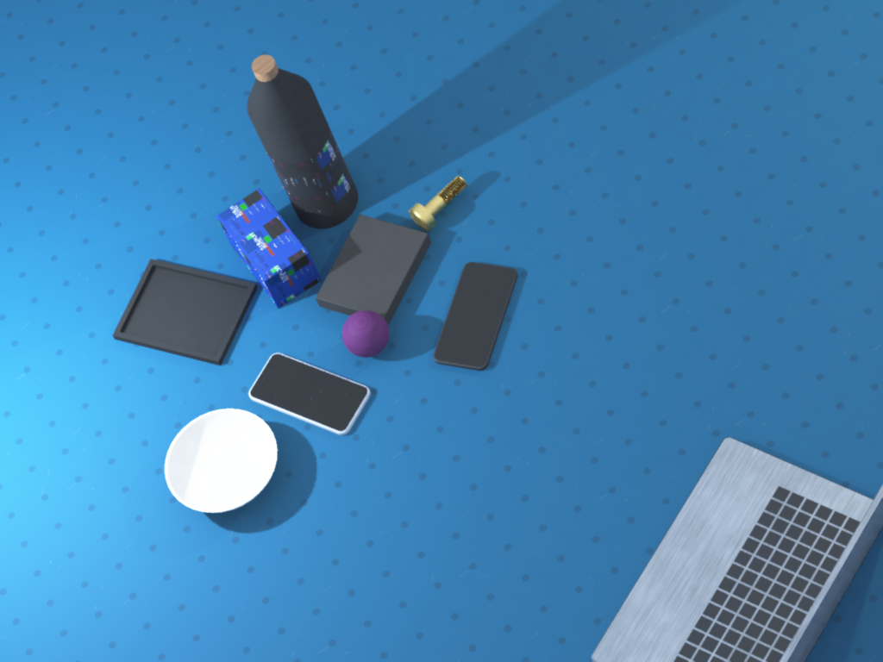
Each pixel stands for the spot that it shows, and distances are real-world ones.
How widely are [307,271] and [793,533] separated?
2.446 ft

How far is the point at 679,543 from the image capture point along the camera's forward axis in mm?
3165

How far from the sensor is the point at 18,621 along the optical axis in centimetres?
332.4

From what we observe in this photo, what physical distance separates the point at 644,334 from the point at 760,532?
327mm

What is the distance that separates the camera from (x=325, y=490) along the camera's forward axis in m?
3.325

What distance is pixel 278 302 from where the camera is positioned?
347.1 centimetres

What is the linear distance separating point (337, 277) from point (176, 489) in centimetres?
35.6

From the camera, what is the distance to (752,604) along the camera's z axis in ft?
10.183

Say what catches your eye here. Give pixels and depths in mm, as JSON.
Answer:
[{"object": "phone", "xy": [309, 393], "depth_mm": 3393}, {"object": "bolt", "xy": [436, 204], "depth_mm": 3478}]

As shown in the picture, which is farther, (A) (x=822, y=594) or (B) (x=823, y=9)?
(B) (x=823, y=9)

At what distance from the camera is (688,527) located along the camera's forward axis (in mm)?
3173

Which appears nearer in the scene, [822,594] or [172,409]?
[822,594]

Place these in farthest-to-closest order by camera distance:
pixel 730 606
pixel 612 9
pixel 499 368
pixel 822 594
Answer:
pixel 612 9, pixel 499 368, pixel 730 606, pixel 822 594

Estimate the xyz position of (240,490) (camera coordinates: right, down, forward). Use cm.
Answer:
(-25.5, 20.2, 334.7)

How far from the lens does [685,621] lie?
3.112 meters

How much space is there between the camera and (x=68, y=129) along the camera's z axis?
3.716 metres

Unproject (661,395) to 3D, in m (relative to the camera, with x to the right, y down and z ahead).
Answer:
(0.274, 0.080, 3.288)

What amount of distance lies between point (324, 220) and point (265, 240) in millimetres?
99
